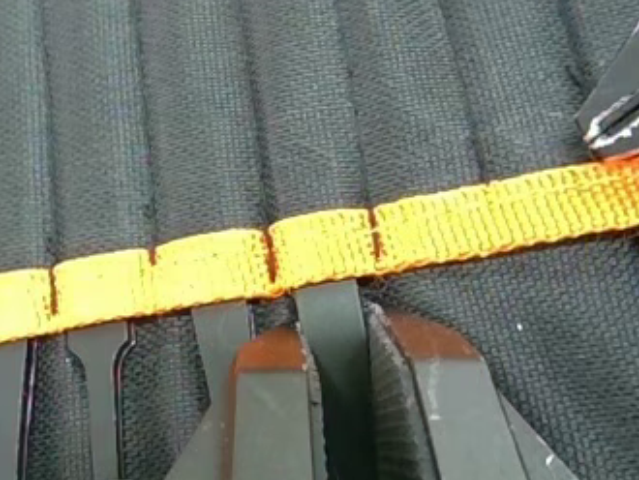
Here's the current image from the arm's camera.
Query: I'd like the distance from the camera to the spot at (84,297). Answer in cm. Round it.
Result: approx. 11 cm
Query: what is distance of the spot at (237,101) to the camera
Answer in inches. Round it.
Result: approx. 4 in
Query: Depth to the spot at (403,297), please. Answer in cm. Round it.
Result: approx. 10 cm
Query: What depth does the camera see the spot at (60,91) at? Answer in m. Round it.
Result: approx. 0.12 m
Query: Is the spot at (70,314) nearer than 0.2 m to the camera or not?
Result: yes
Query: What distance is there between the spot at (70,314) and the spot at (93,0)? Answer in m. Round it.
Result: approx. 0.05 m
